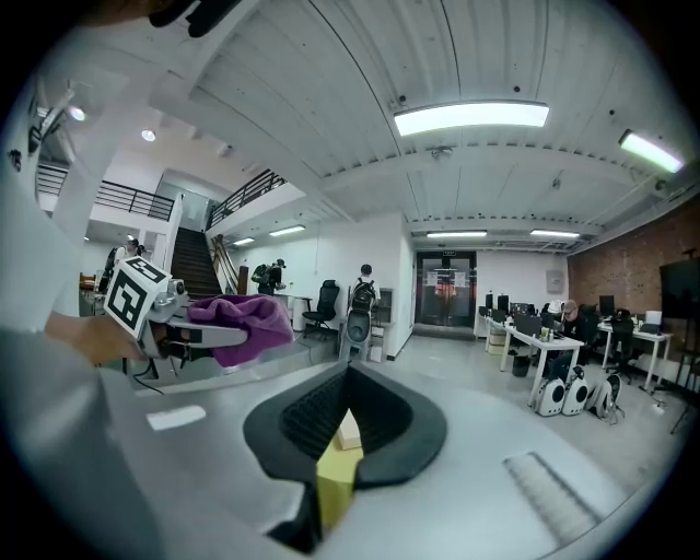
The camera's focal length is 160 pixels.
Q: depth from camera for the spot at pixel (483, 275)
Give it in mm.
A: 4089 millimetres
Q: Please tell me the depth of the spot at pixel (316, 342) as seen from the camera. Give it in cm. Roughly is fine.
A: 272 centimetres
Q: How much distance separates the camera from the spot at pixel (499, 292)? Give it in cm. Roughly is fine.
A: 381 centimetres
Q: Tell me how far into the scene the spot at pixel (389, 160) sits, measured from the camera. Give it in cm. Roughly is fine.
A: 174 centimetres
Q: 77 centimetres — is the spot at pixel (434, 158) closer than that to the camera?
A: nope
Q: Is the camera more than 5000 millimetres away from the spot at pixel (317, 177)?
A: nope
